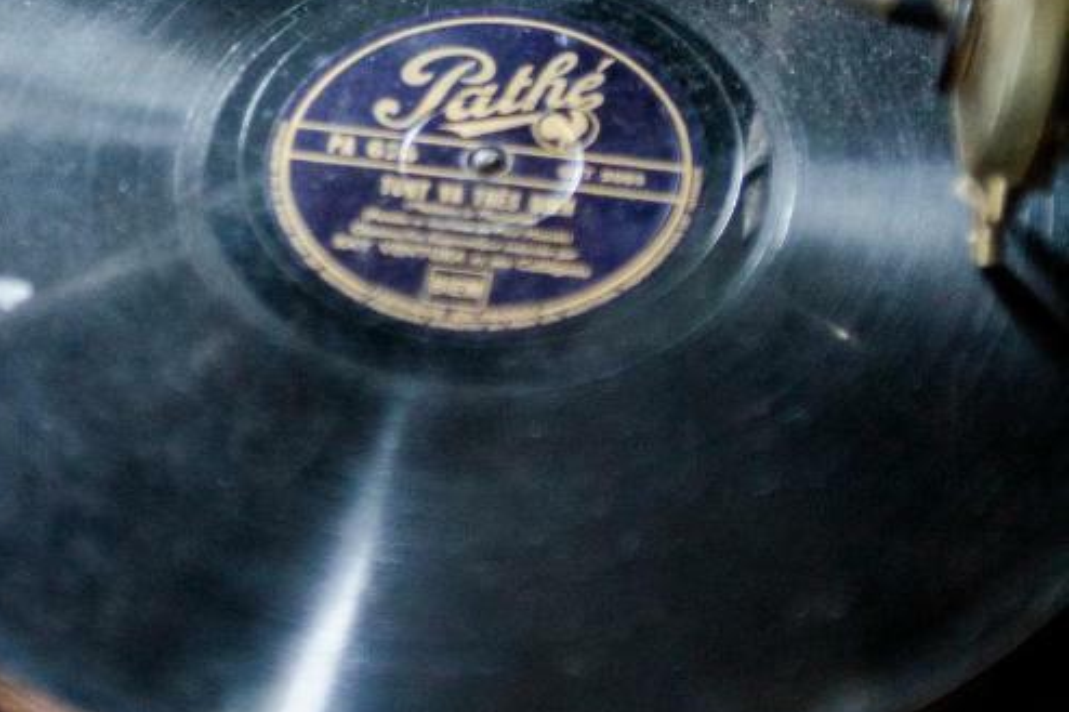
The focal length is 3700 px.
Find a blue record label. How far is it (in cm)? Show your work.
Pixel: (483, 174)
Endpoints: (271, 178), (695, 169)
Apparent span = √((695 − 271)² + (178 − 169)²) = 424 px
Physical span ≈ 8.0 cm
Distance from the camera = focal length × physical span / apparent span = 3700 × 8.0 / 424 = 69.8 cm
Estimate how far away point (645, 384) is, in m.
0.646
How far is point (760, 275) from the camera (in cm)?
66.5
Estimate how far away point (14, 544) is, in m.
0.625
